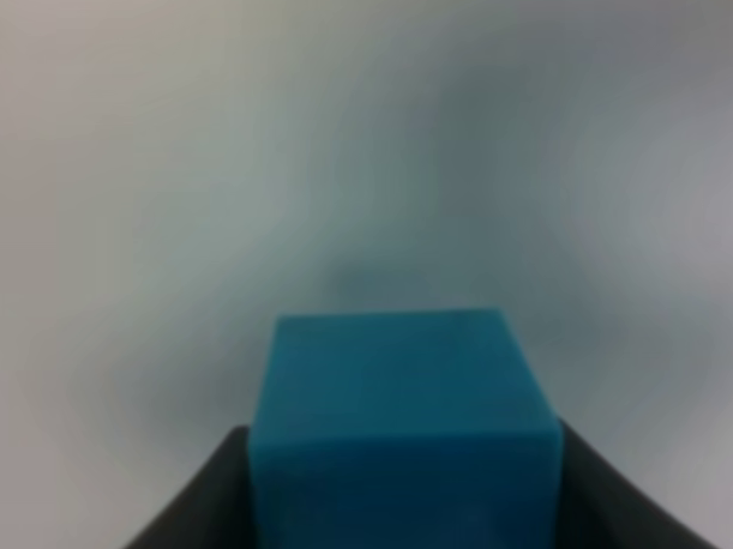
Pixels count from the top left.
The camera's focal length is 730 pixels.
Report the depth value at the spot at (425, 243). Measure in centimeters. approximately 16.8 cm
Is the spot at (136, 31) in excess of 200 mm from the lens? no
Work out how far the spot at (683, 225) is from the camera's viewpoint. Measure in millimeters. approximately 176 mm
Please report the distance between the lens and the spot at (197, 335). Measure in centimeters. approximately 16.8 cm
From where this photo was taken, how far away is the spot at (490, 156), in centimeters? approximately 16.2 cm
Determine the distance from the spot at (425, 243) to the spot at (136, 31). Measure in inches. approximately 2.9 in
